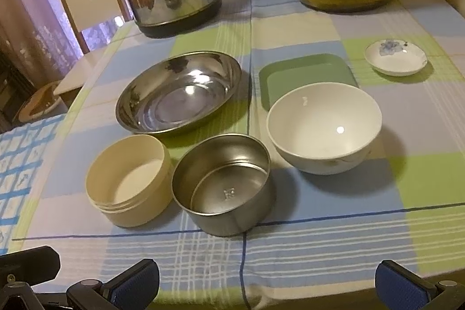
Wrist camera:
Query: The small white flowered saucer near (396, 57) lands on which side, right or left, if the image is flipped top-to-bottom?
Result: Right.
Query: Would the part of the green square plate near (304, 75) survive a crop that discards the left half of the image?
Result: Yes.
Query: Dragging the green square plate near (304, 75) to the right in the image: away from the centre or toward the centre?
Result: Away from the centre.
